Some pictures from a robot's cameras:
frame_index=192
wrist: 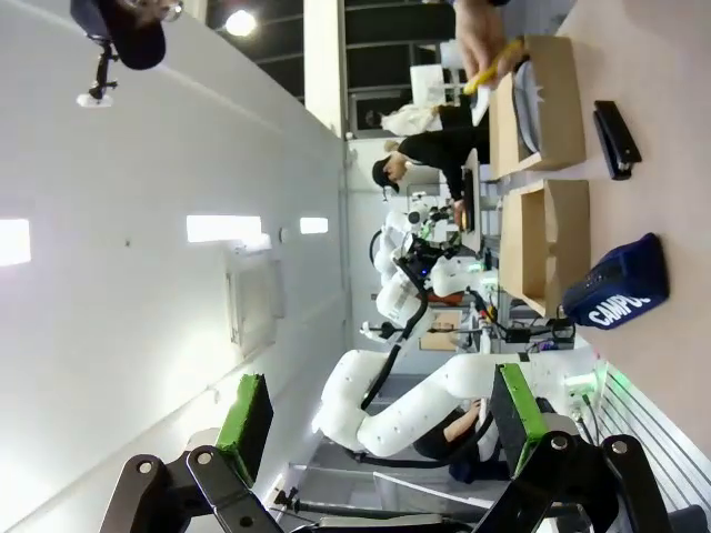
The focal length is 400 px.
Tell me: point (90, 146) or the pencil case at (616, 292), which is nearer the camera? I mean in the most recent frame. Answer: That's the pencil case at (616, 292).
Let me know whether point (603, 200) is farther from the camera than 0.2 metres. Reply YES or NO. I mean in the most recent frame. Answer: YES
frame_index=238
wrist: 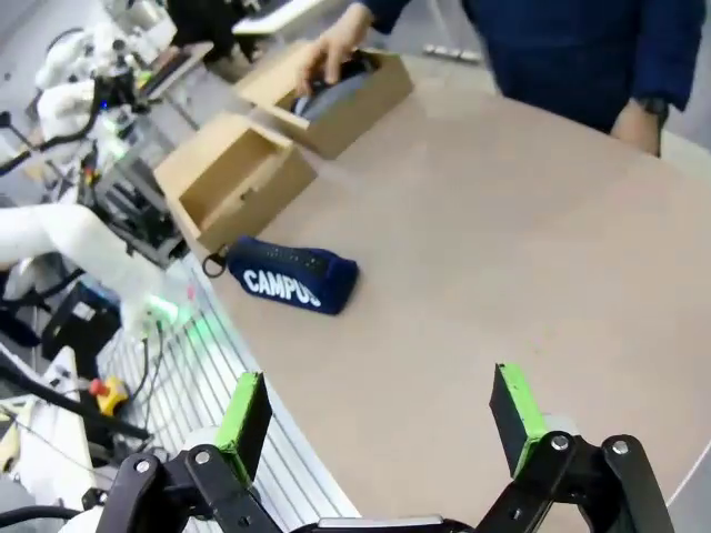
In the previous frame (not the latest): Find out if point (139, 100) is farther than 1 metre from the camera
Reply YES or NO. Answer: YES
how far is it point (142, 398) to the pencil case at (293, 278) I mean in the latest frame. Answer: It comes to 0.59 metres.
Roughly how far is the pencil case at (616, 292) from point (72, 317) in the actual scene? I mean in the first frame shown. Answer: That's roughly 1.95 metres.
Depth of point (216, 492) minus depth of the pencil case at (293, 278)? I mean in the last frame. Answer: Something like -0.46 metres.
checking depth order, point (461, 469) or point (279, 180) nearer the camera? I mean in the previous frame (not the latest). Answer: Point (461, 469), by the look of it.
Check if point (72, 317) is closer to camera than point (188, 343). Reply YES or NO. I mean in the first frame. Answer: YES
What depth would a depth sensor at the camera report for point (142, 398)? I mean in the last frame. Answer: About 0.84 metres from the camera.
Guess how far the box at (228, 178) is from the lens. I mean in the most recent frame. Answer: 0.83 metres from the camera.
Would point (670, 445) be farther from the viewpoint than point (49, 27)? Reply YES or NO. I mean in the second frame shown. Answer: NO
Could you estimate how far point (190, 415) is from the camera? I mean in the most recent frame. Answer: Roughly 0.75 metres.
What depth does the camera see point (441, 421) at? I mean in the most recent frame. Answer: Depth: 0.41 metres.
